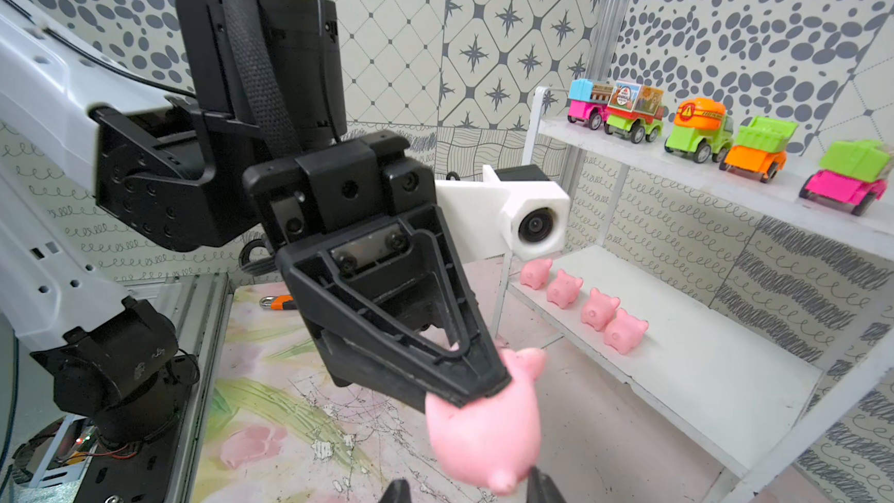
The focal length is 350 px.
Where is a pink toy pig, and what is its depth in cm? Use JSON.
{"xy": [485, 437], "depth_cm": 9.2}
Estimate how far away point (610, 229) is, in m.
0.741
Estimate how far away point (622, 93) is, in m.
0.276
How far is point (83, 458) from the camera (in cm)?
35.3
